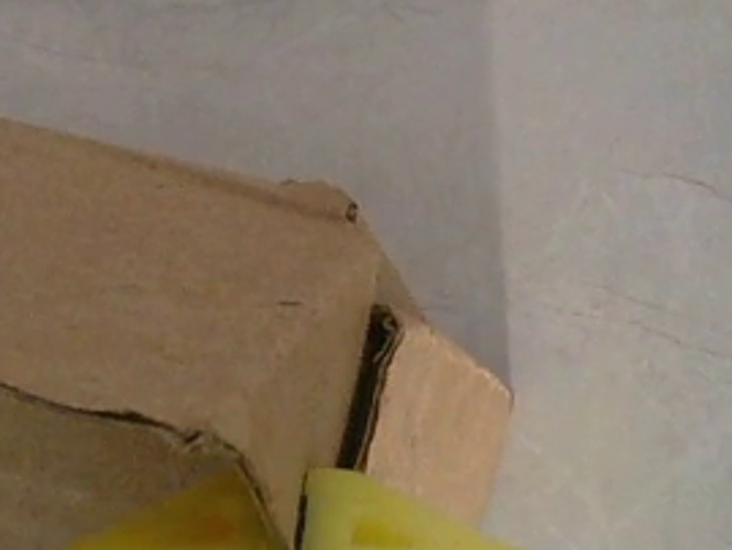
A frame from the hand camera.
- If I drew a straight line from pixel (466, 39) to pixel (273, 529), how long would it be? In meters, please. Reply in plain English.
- Looks like 0.176 m.
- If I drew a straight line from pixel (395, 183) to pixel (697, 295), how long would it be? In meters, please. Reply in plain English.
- Looks like 0.067 m.
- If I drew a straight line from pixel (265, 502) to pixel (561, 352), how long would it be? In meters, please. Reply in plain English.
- Looks like 0.158 m.
